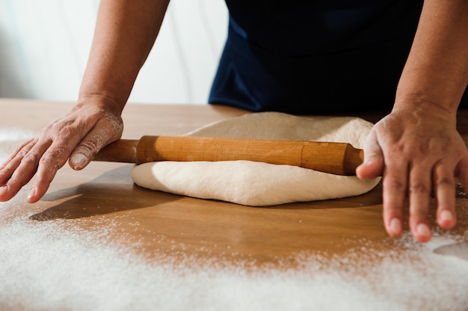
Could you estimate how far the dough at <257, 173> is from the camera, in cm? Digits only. 84.3
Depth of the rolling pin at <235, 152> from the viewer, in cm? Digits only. 88.7
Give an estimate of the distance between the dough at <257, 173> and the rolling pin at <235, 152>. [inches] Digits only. 2.2
